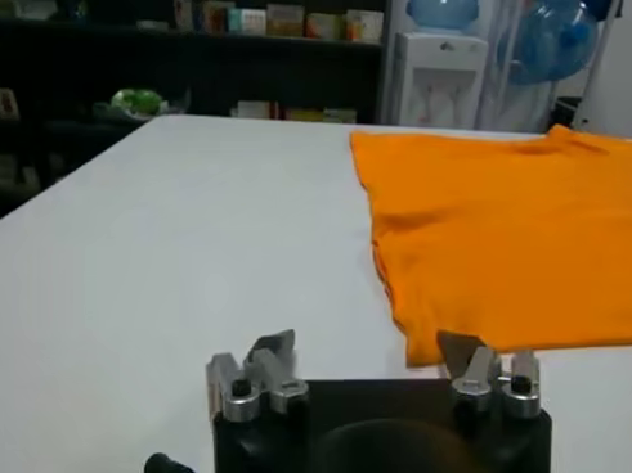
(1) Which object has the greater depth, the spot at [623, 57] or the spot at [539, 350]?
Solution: The spot at [623, 57]
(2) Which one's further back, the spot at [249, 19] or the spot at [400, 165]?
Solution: The spot at [249, 19]
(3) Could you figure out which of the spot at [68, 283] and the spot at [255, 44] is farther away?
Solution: The spot at [255, 44]
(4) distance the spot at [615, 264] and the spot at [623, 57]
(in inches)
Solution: 80.7 in
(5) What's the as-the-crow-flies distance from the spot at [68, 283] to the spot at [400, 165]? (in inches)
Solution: 14.1 in
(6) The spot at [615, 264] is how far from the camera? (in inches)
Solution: 12.4 in
